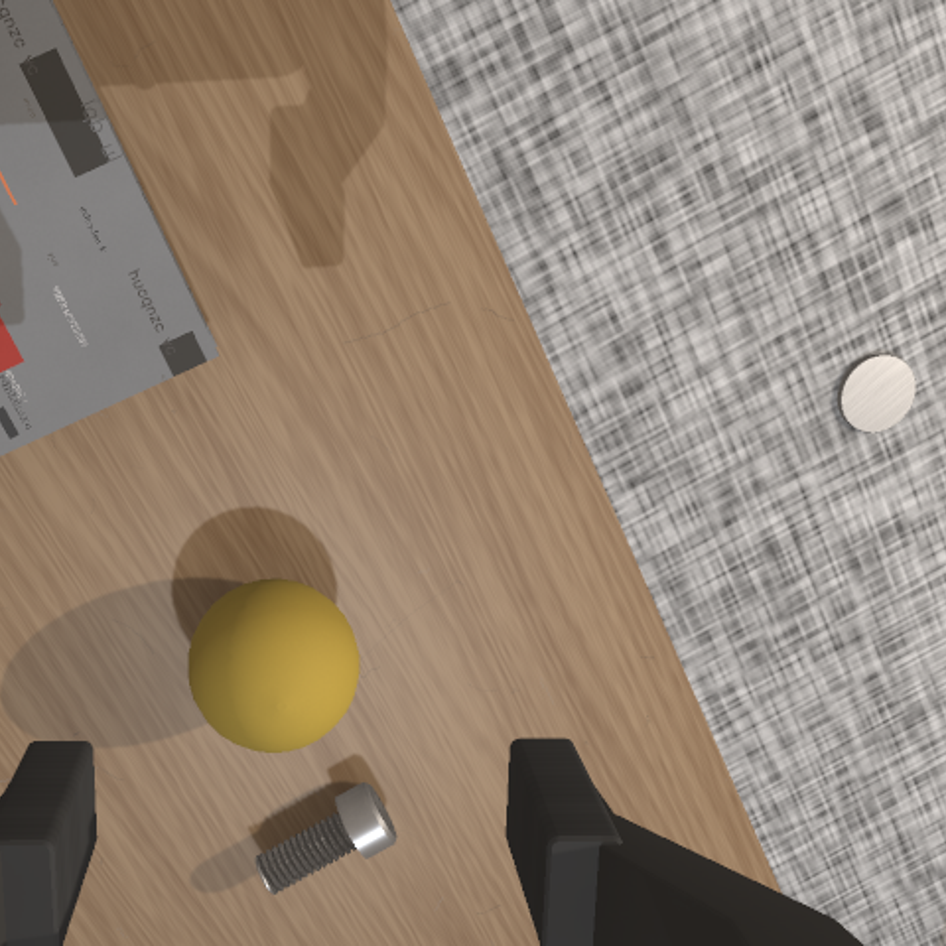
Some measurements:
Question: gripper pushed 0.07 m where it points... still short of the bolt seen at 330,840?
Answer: Yes

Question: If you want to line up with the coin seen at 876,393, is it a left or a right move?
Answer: Right

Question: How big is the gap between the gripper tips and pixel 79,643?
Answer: Roughly 14.1 cm

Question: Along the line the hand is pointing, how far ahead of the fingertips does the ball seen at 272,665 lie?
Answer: Roughly 9.0 cm

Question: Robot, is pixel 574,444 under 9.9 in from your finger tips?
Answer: Yes

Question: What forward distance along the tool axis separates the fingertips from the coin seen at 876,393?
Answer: Roughly 14.3 cm

